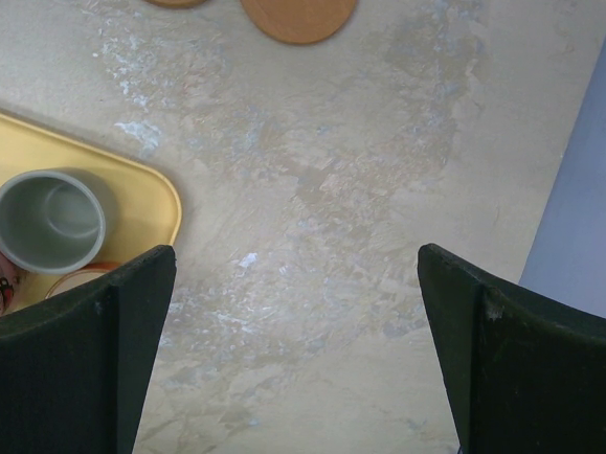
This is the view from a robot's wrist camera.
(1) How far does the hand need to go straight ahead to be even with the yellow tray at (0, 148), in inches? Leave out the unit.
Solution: 5.1
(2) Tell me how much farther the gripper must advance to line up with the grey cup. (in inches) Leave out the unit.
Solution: 3.7
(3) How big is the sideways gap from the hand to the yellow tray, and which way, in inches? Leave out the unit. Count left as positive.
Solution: 8.2
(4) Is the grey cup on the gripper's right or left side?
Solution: left
